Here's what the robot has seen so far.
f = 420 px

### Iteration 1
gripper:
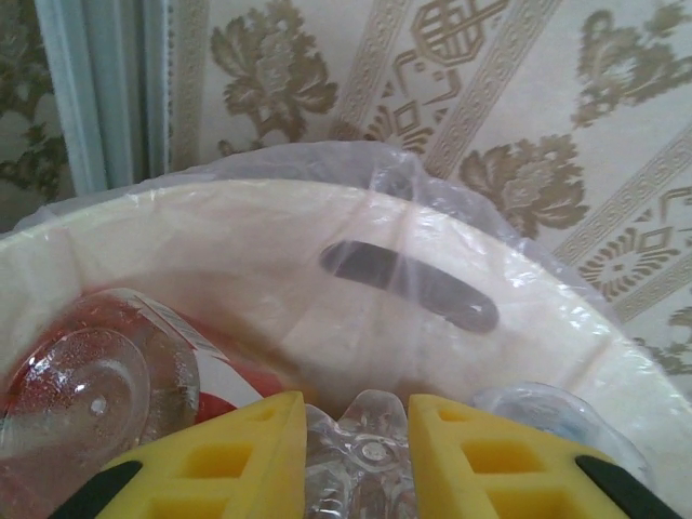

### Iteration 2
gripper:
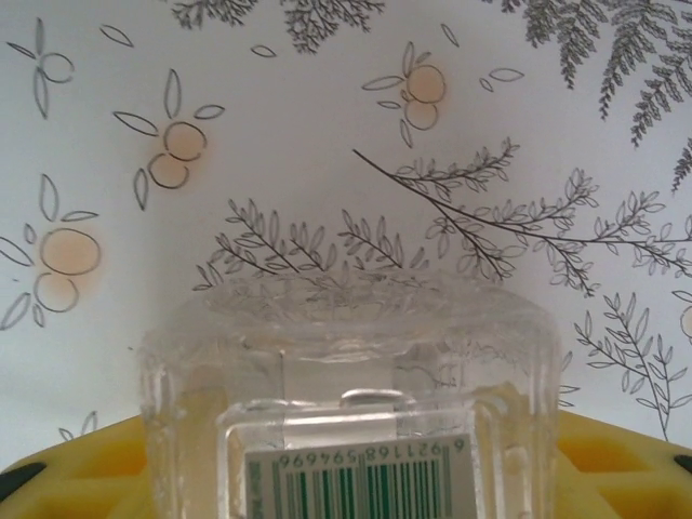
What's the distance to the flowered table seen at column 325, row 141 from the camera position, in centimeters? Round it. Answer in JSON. {"estimate_cm": 10}
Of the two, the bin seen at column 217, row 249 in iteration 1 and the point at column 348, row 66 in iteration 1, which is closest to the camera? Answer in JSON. {"estimate": "bin seen at column 217, row 249 in iteration 1"}
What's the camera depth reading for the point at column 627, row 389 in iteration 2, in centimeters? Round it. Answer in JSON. {"estimate_cm": 12}
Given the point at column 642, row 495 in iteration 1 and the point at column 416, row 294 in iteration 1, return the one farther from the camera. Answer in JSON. {"estimate": "point at column 416, row 294 in iteration 1"}
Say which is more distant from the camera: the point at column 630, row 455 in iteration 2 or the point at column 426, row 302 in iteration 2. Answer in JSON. {"estimate": "point at column 426, row 302 in iteration 2"}
